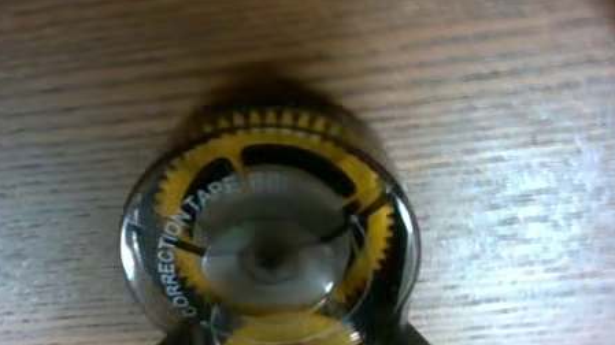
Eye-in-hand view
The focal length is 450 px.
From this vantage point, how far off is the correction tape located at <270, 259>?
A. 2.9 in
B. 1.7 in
A.
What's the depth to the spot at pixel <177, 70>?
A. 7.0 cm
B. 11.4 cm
A.
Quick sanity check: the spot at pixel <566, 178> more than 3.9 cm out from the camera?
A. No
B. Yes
B.
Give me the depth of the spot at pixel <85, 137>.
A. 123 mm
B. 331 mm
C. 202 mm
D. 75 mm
D.
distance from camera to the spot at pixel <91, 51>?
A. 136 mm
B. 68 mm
B.
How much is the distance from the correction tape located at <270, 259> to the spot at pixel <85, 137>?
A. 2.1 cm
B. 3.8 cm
B.
